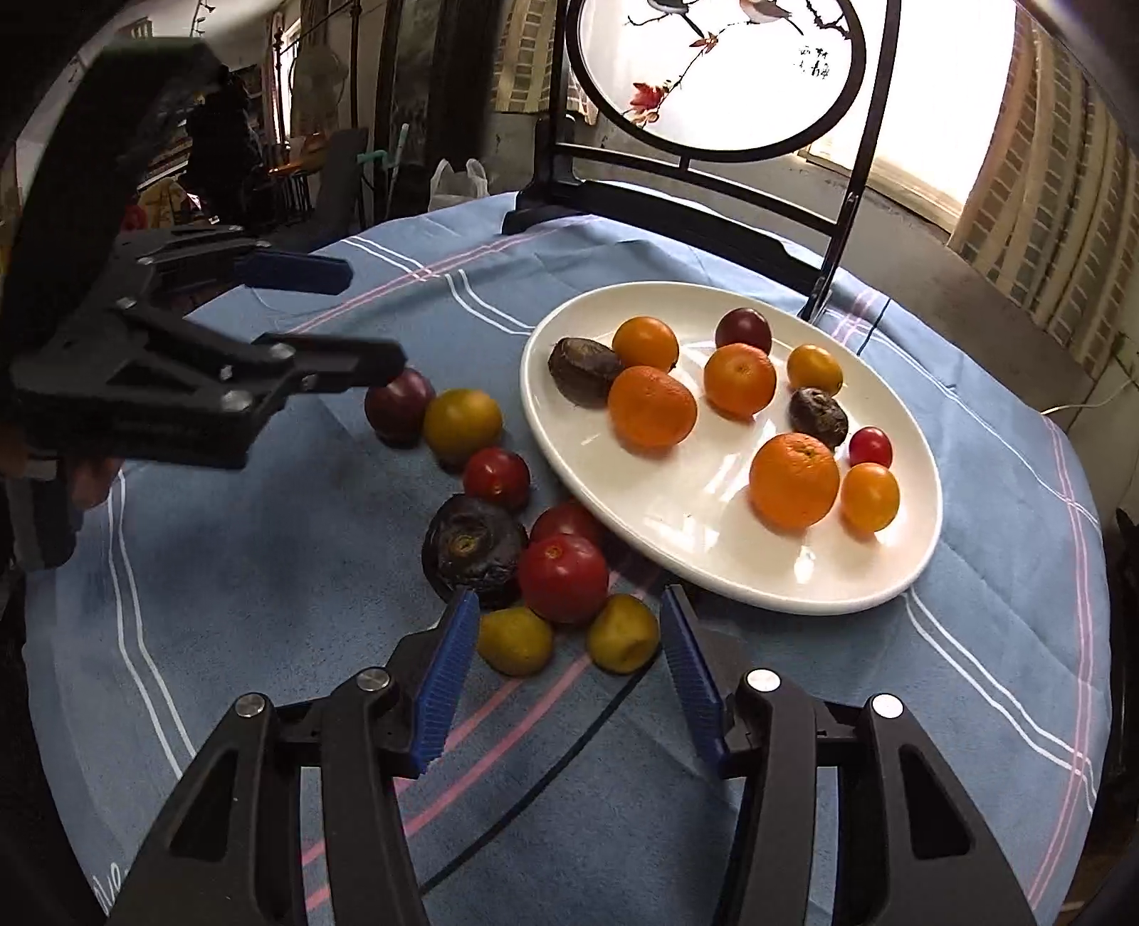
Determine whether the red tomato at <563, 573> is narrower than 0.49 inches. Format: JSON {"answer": false}
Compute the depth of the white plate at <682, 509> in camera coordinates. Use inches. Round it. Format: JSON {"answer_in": 8}
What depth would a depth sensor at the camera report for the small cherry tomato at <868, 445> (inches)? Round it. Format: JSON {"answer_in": 8}
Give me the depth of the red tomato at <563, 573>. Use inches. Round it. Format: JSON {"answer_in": 6}
